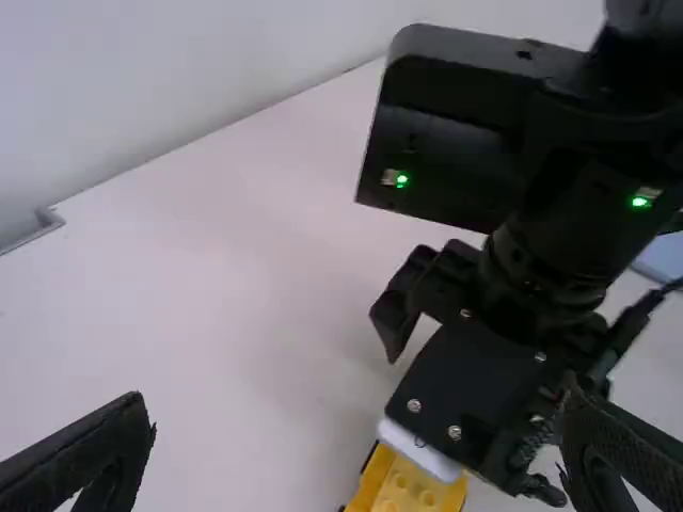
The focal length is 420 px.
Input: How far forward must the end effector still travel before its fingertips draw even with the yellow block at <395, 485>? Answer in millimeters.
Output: 75 millimeters
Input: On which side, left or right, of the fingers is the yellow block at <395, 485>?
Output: right
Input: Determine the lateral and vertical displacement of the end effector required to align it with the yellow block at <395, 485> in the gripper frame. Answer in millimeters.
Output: right 23 millimeters / down 133 millimeters
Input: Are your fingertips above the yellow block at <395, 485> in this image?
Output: yes
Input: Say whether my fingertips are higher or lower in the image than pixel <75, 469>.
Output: higher
